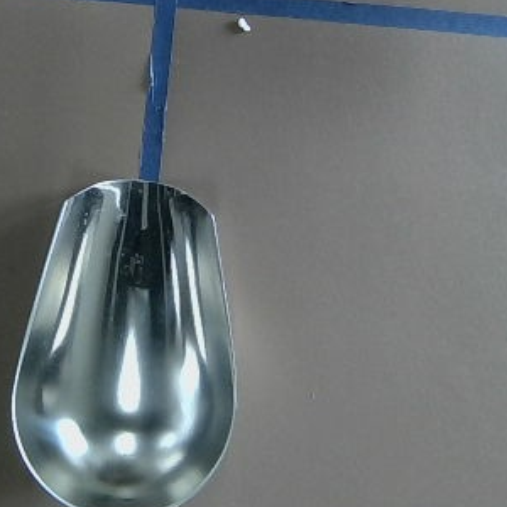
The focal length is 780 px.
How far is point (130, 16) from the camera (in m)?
0.375
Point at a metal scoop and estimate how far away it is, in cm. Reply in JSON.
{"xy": [124, 386], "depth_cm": 35.3}
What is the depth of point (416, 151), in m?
0.376
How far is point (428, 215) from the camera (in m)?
0.377
